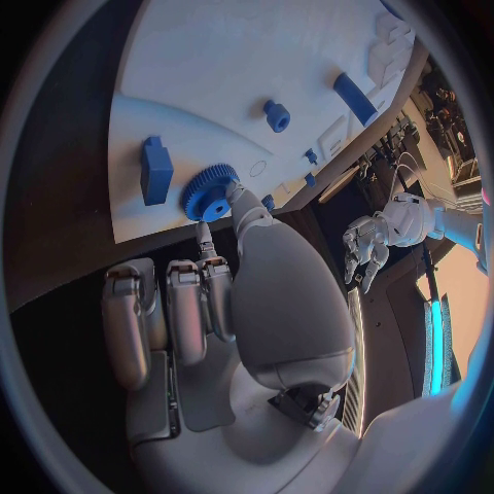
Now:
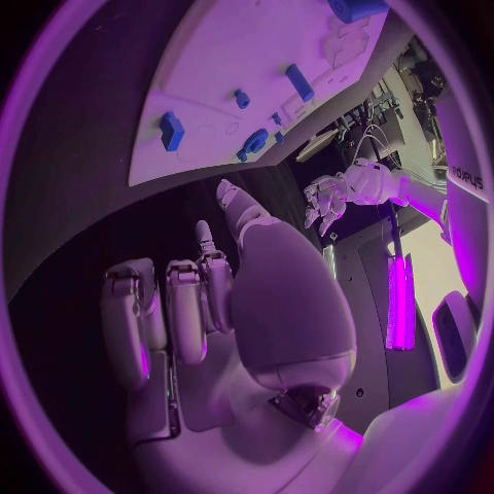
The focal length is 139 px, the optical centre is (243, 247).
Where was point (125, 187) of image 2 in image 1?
[110, 242]
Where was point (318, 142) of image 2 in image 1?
[341, 181]
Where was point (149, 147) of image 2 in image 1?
[131, 195]
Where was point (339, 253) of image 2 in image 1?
[365, 296]
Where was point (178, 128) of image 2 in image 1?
[162, 163]
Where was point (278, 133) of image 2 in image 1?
[309, 174]
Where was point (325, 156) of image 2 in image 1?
[347, 195]
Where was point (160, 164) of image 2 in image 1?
[156, 216]
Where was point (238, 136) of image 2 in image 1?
[265, 179]
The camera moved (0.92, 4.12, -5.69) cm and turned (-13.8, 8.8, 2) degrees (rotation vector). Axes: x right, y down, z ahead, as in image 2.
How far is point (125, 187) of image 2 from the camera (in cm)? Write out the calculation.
Match in image 1: (110, 242)
Lens distortion: too large to triangulate
Depth ~ 13.7 cm
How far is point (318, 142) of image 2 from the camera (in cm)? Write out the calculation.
Match in image 1: (341, 181)
Lens distortion: too large to triangulate
Depth ~ 135.0 cm
